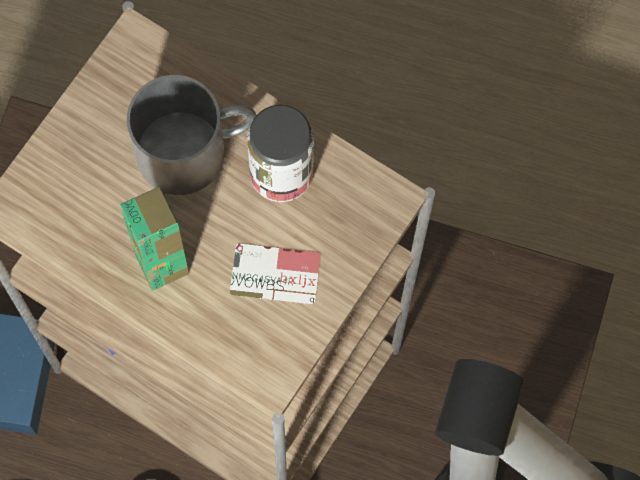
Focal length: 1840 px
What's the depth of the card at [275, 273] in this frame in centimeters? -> 185 cm or so.
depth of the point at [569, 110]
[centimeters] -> Approximately 331 cm.
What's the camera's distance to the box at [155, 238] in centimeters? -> Its depth is about 169 cm.
